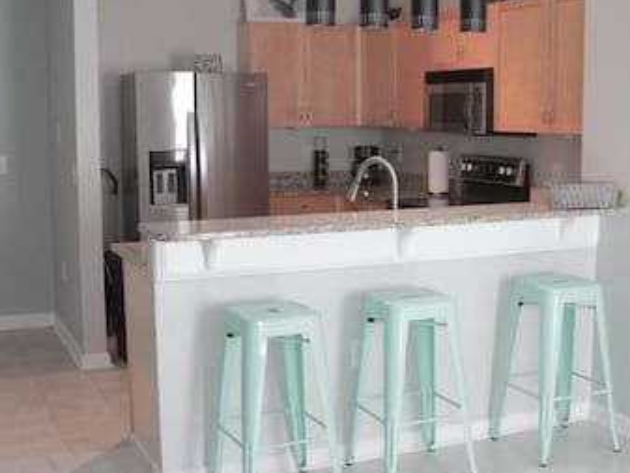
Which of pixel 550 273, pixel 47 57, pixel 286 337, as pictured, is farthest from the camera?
pixel 47 57

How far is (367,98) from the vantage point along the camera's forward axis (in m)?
7.01

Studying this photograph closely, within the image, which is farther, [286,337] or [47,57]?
[47,57]

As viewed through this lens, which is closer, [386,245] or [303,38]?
[386,245]

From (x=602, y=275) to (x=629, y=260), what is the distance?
0.65 feet

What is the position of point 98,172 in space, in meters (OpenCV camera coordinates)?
(-1.18, -0.35, 5.57)

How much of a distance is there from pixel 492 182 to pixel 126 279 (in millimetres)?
2607

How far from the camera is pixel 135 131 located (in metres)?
6.05

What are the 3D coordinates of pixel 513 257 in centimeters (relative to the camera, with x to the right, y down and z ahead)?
(87, 9, 428)

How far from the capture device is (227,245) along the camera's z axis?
3776 millimetres

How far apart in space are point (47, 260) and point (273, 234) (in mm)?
3287

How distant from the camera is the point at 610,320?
430 cm

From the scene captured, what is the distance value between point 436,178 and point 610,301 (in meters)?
2.25

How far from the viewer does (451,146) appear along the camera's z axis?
21.9ft

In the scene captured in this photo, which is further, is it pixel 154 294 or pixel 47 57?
pixel 47 57

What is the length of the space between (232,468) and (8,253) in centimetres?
329

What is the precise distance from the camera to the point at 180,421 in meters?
3.80

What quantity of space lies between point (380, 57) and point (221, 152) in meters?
1.45

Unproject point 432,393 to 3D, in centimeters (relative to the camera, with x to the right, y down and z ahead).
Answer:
(49, 65, 407)

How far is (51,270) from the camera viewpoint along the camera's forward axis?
22.0 feet

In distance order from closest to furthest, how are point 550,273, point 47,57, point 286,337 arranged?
1. point 286,337
2. point 550,273
3. point 47,57

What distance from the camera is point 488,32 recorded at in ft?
17.8

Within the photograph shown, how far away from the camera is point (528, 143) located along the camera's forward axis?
5743 millimetres
